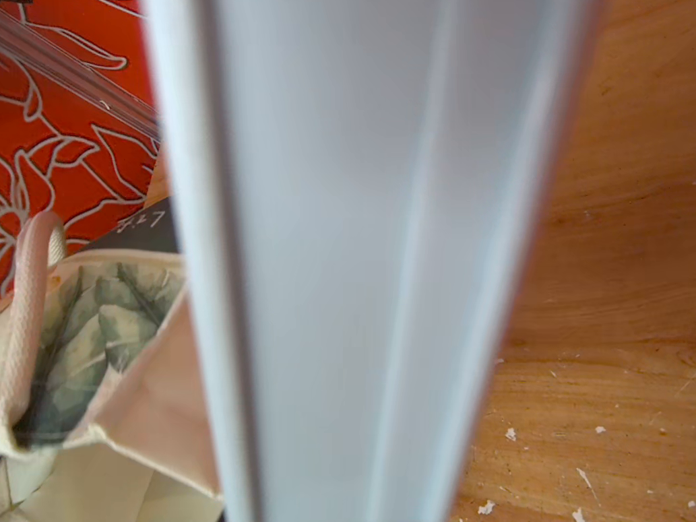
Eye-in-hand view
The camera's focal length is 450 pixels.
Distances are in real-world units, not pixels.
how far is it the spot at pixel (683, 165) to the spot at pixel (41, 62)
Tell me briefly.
They're about 80.3 cm apart.
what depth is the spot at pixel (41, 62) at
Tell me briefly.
Around 65.9 cm.
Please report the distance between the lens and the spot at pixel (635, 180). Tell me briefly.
About 29.7 cm from the camera.
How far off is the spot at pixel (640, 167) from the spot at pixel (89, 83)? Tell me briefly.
Looks like 76.3 cm.
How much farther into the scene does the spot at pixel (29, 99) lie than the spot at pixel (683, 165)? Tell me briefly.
Looks like 37.4 cm.
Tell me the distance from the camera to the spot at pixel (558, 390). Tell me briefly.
Roughly 28.8 cm from the viewpoint.
